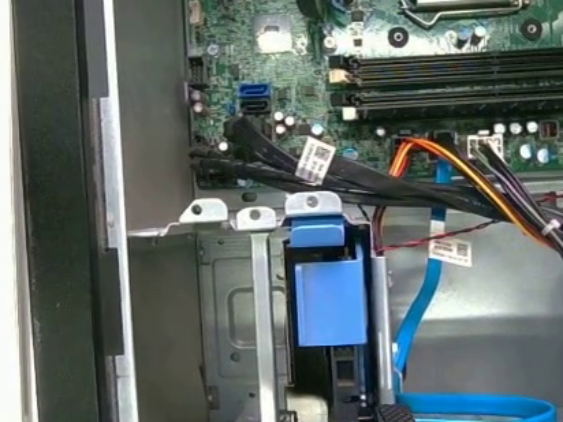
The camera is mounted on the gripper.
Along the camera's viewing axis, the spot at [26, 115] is 16 cm out.
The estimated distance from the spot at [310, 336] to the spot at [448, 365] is 19 cm.
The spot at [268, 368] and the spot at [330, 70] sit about 18 cm from each other.
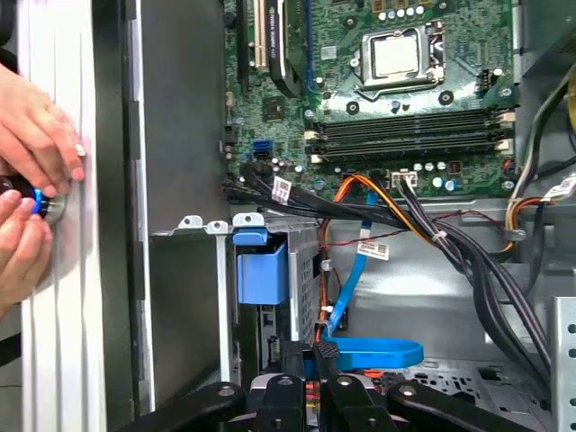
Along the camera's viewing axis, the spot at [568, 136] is 28 cm out.
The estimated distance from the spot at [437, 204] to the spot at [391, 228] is 4 cm.
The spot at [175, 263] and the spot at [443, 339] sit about 24 cm from each other.
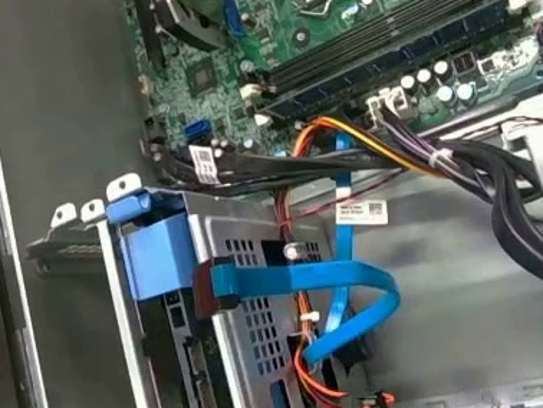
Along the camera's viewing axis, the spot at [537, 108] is 30 cm out.
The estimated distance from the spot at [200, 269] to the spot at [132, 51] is 30 cm.
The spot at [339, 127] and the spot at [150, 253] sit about 12 cm from each other.
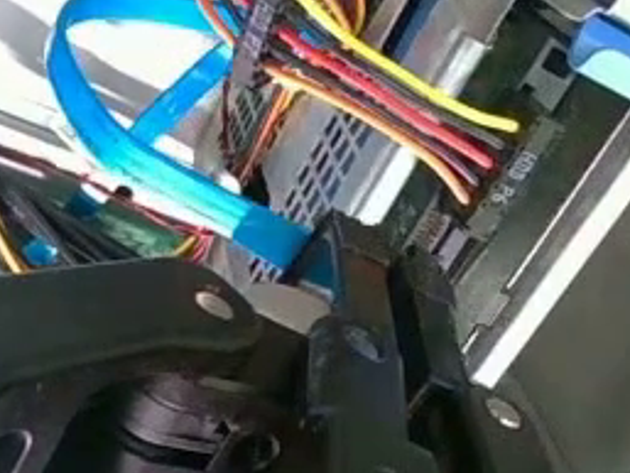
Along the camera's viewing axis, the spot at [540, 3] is 17 cm out.
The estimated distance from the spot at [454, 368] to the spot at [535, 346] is 16 cm.
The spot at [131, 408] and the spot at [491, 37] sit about 10 cm from each other.
